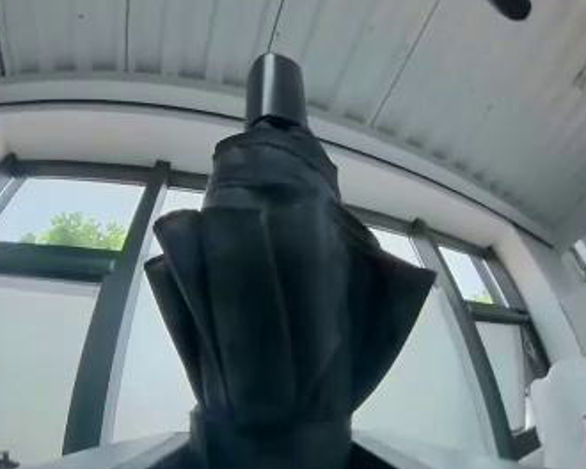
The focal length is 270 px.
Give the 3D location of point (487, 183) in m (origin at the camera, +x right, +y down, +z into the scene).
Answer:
(1.504, -0.450, 1.924)

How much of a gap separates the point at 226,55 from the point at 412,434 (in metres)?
1.910

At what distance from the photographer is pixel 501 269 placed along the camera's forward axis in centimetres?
185.9

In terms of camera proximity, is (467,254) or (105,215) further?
(467,254)

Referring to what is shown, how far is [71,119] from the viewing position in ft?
3.408

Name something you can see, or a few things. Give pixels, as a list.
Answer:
- folded black umbrella (281, 304)

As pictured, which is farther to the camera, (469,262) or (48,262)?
(469,262)

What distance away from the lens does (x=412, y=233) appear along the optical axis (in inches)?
68.19

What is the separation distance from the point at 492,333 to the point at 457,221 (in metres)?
0.789

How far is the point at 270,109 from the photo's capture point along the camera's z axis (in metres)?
0.131

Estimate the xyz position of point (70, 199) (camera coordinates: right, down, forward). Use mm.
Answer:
(-1064, -222, 1075)

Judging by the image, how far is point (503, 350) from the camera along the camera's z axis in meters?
1.372

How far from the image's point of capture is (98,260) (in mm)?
815

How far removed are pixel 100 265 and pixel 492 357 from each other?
2.025 metres

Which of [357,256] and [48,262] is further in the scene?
[48,262]

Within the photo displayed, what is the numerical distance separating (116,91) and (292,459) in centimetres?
153.4

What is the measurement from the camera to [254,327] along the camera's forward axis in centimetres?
7.3

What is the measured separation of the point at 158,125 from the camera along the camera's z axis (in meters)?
1.170
